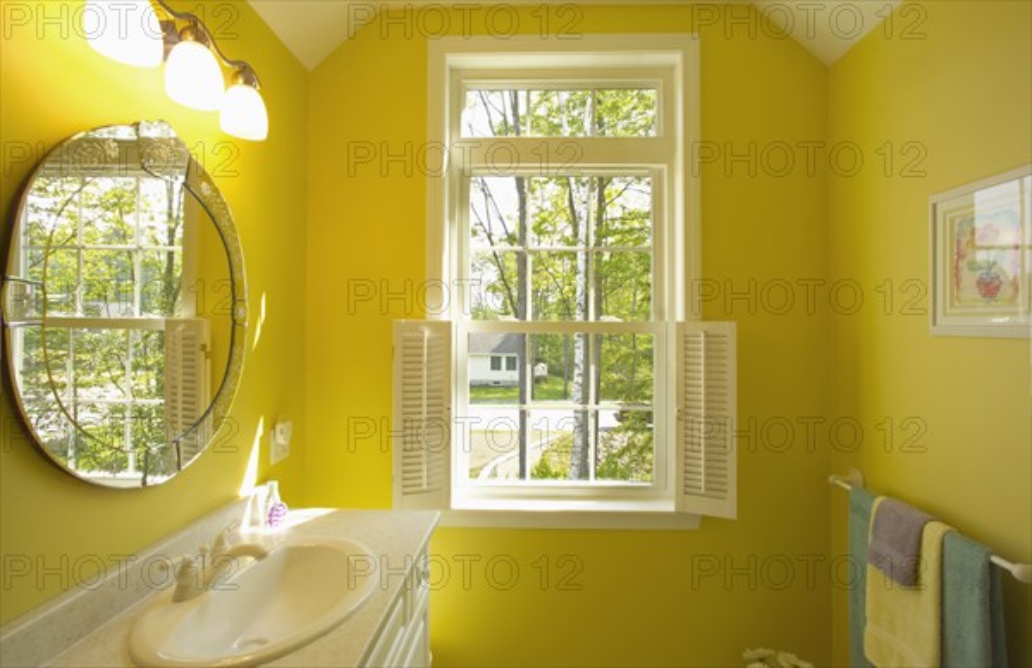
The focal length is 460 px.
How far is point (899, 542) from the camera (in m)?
1.169
